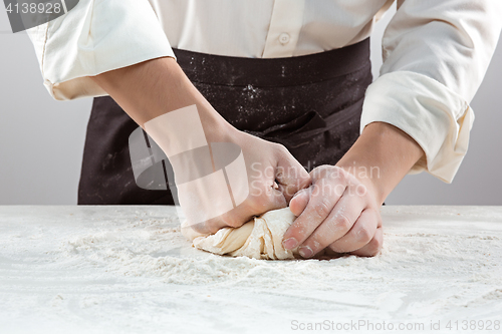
What's the minimum gripper opening that fits around the sleeve cuff seen at (423,118) in centimeters?
14.8
Distance of the sleeve cuff seen at (423,118) relative to the dough seen at (249,238) in centimeters?
27.8
From where this photo was taken, how far away is the dough seen at (249,238) in centimeters?
76.3
How far is the sleeve cuff seen at (423,118) from me, looking through this camera in centimeters?
86.3
